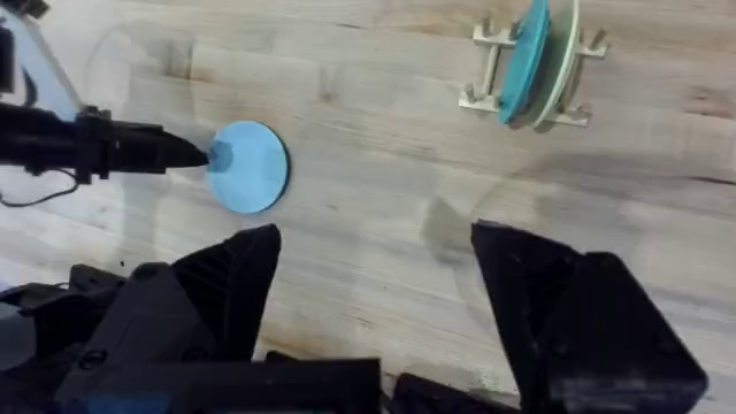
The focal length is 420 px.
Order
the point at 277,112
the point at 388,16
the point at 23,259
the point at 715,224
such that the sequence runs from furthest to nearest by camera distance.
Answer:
the point at 23,259 → the point at 277,112 → the point at 388,16 → the point at 715,224

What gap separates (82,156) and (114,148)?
28mm

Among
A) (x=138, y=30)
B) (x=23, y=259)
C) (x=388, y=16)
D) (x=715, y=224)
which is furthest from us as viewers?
(x=23, y=259)

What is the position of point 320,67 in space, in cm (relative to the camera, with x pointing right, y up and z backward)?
(-6.2, 15.8, -49.8)

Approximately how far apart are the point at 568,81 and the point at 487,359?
12.03 inches

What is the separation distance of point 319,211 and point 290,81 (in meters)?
0.161

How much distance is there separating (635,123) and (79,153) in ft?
1.745

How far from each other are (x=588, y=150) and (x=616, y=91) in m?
0.062

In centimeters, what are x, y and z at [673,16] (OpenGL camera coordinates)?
(28.3, 17.4, -39.6)

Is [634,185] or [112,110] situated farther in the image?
[112,110]

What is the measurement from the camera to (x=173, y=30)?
0.554 metres

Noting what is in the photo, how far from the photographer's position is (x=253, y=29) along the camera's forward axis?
520 millimetres

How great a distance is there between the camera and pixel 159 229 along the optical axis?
1.892ft

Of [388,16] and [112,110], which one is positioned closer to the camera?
[388,16]

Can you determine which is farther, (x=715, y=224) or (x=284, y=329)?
(x=284, y=329)

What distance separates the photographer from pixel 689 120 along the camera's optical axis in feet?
1.301

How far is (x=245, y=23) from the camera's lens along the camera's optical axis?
0.523 meters

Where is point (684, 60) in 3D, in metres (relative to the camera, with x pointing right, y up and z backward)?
(0.293, 0.132, -0.395)

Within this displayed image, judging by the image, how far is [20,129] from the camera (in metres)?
0.389

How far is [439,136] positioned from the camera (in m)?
0.463

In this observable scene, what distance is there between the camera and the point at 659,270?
410 mm

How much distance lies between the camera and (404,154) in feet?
1.558

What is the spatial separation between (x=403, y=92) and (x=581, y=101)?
184 mm
